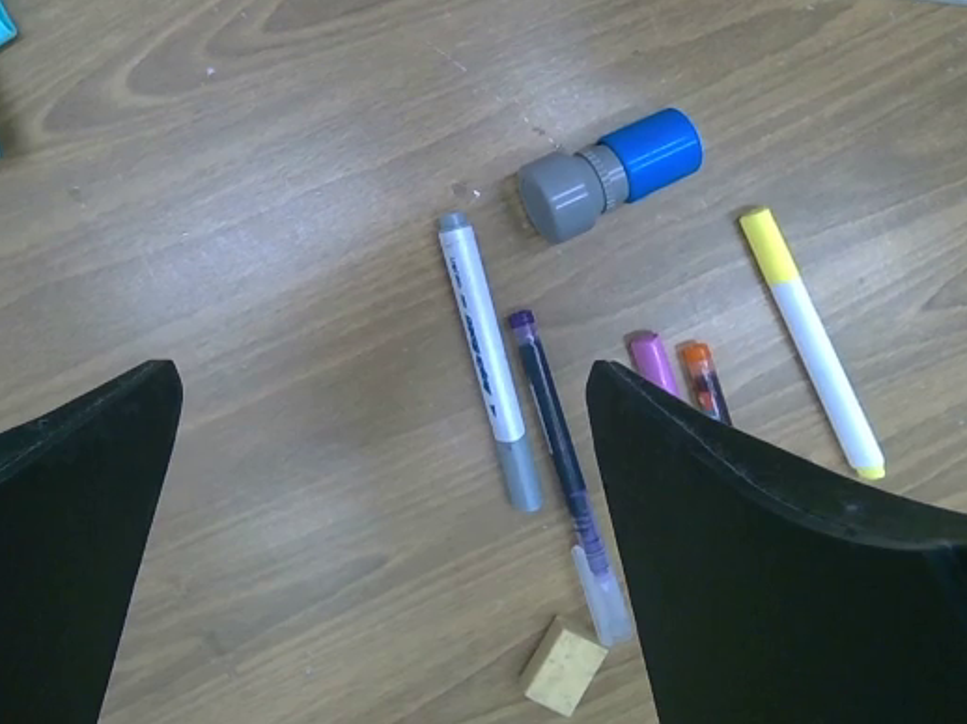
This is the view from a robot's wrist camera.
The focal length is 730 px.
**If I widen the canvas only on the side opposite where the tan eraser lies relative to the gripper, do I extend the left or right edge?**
left

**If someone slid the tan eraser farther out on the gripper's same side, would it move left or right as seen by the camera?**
right

